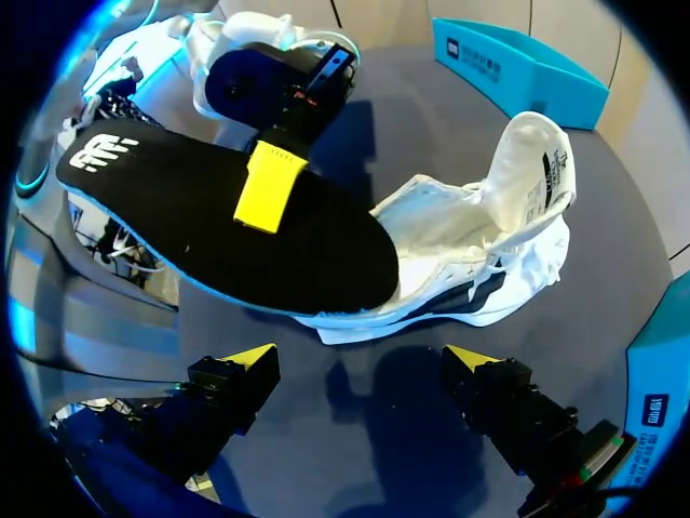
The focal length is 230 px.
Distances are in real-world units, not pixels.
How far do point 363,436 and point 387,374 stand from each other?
0.072 meters

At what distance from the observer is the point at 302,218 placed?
112 mm

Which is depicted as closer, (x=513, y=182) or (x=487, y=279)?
(x=513, y=182)

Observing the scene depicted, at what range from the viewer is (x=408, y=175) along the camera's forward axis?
273mm

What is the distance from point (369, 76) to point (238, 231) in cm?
55.6

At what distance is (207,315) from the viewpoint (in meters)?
0.274

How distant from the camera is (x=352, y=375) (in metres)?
0.202

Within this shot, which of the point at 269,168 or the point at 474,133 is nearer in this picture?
the point at 269,168

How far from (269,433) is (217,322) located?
0.158 m

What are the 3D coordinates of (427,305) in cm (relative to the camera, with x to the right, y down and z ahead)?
(5.6, 3.2, 14.6)

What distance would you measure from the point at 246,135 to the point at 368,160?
32.1cm

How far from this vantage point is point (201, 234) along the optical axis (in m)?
0.079

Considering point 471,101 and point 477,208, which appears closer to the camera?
point 477,208

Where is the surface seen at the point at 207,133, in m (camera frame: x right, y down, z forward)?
(-1.247, -1.123, 1.540)

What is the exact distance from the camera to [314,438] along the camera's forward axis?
184 mm

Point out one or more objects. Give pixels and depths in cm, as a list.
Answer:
- insole (205, 234): 8.0 cm

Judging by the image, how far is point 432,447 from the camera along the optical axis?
0.501 ft

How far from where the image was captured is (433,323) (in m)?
0.201
